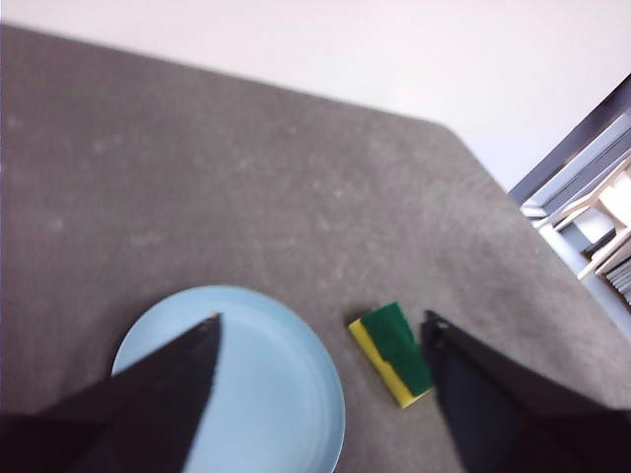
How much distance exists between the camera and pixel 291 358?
0.437 metres

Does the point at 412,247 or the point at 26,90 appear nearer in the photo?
the point at 26,90

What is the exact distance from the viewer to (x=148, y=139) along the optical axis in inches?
21.61

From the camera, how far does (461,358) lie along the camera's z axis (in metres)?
0.103

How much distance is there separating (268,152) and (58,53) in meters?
0.291

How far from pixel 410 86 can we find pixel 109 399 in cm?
98.6

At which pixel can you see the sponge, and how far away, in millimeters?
(393, 353), 488 millimeters

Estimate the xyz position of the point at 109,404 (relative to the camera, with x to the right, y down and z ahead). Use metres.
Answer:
(-0.038, 0.030, 0.081)

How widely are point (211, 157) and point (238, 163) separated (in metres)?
0.038

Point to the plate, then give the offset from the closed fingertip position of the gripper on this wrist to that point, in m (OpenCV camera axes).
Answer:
(258, 385), offset (-0.057, 0.106, 0.269)

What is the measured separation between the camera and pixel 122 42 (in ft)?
2.106

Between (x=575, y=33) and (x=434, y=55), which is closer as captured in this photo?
(x=434, y=55)

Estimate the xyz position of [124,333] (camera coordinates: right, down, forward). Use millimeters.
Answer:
(-166, 81, 376)

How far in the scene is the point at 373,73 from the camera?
898 millimetres

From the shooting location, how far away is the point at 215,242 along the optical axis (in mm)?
494

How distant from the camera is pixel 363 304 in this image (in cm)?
55.3

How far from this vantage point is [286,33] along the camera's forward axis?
742mm

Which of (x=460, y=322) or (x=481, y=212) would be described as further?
(x=481, y=212)

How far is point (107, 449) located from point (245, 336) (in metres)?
0.359
